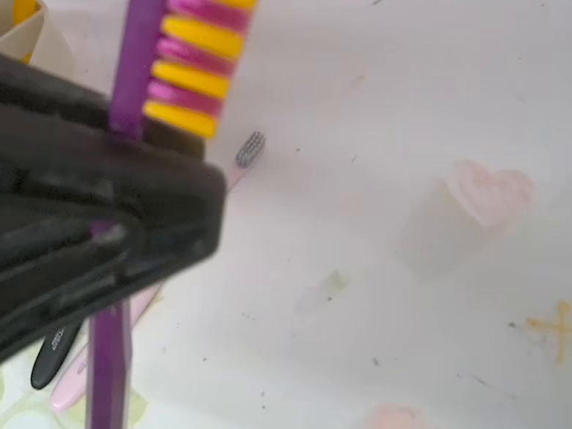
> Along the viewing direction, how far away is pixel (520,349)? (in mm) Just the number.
278
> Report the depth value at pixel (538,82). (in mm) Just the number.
323
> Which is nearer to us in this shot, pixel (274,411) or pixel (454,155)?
pixel (274,411)
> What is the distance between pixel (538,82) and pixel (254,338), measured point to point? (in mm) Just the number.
200
